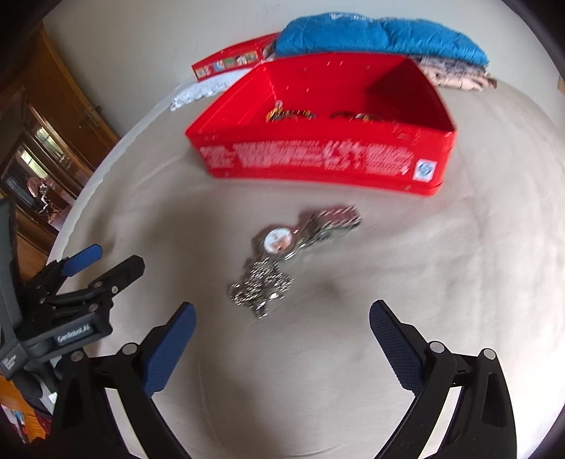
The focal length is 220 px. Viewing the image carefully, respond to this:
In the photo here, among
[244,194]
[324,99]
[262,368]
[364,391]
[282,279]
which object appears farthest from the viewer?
[324,99]

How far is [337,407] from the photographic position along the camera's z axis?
4.10 inches

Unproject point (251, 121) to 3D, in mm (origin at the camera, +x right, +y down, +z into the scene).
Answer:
(-46, -176, 286)

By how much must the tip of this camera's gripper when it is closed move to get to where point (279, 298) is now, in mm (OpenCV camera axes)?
(-3, 4, 21)

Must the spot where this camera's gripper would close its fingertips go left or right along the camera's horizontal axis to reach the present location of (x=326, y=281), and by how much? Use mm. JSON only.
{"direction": "right", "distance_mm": 30}

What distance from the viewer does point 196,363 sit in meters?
0.14

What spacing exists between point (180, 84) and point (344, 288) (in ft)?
3.41

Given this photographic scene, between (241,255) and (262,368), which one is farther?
(241,255)

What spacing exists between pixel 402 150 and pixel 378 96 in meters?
0.20

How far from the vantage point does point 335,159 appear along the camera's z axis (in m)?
0.16

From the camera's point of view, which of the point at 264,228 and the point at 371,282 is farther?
the point at 264,228

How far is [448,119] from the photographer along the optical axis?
0.360 ft

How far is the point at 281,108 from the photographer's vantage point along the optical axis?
272mm

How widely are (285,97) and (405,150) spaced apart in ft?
0.89

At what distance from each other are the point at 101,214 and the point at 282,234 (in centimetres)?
37.5

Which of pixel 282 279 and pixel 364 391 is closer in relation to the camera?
pixel 364 391

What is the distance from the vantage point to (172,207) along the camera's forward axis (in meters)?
0.24

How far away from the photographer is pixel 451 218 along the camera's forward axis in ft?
0.46

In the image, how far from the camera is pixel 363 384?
0.353 ft

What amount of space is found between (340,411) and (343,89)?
406mm

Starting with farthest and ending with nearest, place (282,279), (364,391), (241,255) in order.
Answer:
(241,255) > (282,279) > (364,391)

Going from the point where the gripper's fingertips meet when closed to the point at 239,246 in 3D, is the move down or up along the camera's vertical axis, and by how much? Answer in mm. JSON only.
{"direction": "up", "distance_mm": 32}

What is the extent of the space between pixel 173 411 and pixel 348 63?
18.71 inches

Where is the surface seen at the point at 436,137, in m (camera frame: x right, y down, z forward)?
(0.105, -0.070, 0.108)

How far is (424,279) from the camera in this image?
12.8 centimetres

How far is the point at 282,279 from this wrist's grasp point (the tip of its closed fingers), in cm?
2.7

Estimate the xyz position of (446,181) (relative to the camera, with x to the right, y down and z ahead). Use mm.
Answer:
(157, -57, 158)
